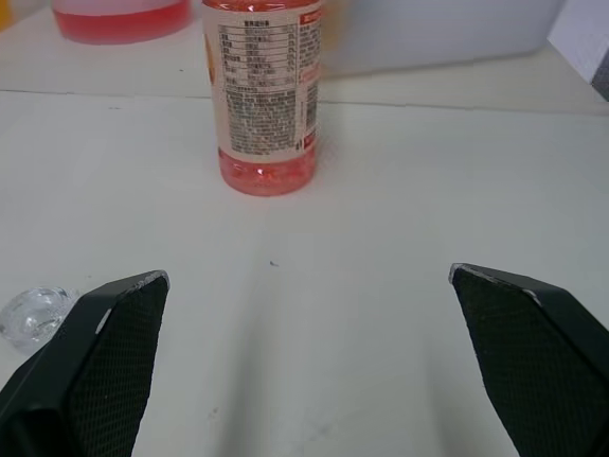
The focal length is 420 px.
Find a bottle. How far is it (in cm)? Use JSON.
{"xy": [262, 41], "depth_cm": 20.1}
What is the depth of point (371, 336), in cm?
17.8
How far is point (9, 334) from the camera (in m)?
0.182
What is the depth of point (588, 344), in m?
0.062
